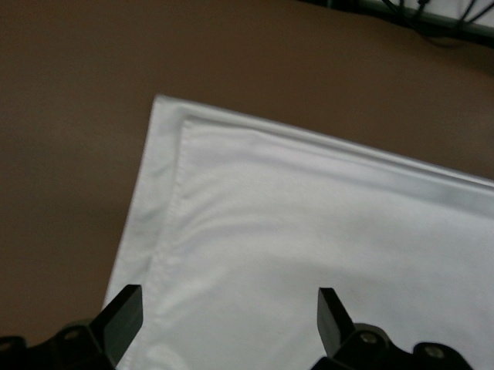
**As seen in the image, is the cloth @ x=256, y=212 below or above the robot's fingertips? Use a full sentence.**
In the image, the cloth @ x=256, y=212 is above the robot's fingertips.

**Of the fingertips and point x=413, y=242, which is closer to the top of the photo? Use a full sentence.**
Point x=413, y=242 is closer to the top edge than the fingertips.

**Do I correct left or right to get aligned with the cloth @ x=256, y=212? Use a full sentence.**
Relative to my fingers, the cloth is on my right.

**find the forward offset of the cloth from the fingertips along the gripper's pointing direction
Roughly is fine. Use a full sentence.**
The along-axis distance from the fingertips to the cloth works out to 0.20 m.

